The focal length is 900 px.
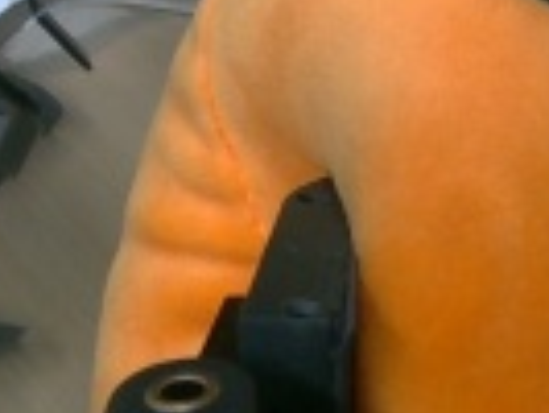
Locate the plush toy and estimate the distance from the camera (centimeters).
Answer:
(518,311), 7.7 centimeters

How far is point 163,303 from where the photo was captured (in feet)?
0.40

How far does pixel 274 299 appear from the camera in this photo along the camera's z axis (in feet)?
0.25

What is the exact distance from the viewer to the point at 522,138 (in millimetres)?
78

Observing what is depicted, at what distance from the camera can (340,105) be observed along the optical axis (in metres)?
0.09

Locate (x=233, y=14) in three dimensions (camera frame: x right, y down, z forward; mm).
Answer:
(-5, -24, 113)

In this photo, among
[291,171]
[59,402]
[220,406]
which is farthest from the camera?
[59,402]

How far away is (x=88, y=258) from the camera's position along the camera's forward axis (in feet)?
1.20

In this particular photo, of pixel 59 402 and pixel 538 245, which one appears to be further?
pixel 59 402

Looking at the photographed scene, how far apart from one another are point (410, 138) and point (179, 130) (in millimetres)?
51

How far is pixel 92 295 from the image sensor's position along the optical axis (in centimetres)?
35.8

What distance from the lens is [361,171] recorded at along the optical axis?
0.09 metres

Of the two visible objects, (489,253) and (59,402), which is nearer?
(489,253)

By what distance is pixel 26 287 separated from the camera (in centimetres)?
37.1

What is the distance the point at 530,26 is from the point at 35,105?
0.613ft

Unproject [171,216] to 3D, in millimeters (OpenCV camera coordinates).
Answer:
(-13, 1, 125)

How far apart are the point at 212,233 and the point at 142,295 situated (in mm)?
13
